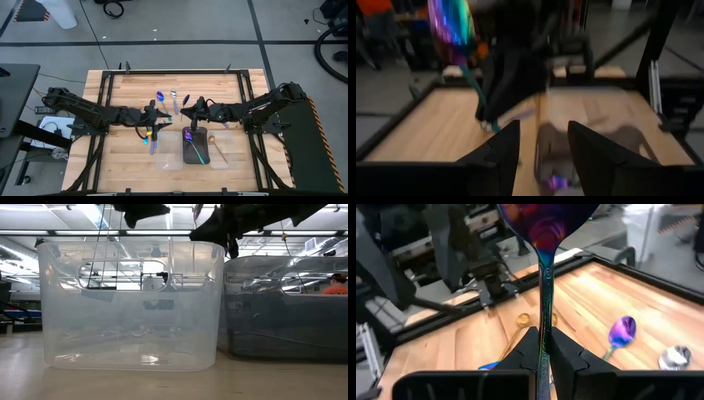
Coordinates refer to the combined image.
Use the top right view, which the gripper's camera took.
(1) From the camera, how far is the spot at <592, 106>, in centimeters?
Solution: about 53.6 centimeters
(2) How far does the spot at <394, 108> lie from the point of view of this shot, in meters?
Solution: about 2.032 meters
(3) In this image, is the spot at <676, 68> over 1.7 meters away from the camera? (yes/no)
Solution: yes
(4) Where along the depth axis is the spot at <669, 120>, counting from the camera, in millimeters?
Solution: about 623 millimeters
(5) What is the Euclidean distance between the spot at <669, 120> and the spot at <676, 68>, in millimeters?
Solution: about 2592 millimeters
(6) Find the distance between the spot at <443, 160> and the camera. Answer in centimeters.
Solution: about 39.3 centimeters
